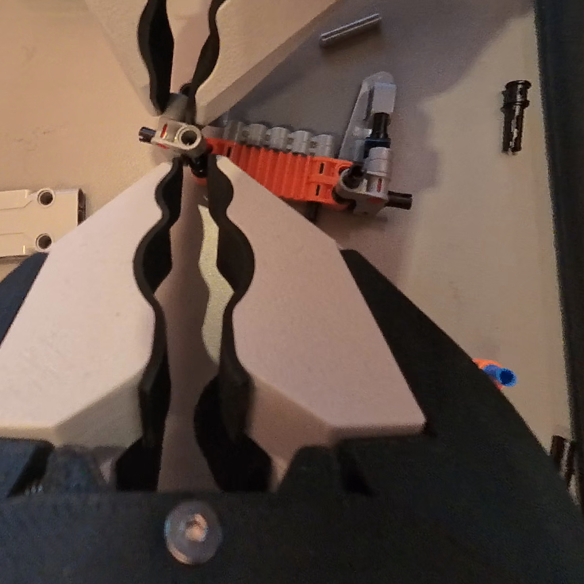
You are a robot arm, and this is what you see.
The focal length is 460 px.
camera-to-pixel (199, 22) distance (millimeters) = 165
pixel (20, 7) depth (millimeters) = 158
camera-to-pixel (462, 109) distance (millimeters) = 171
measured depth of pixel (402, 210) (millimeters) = 167
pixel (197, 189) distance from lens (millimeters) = 161
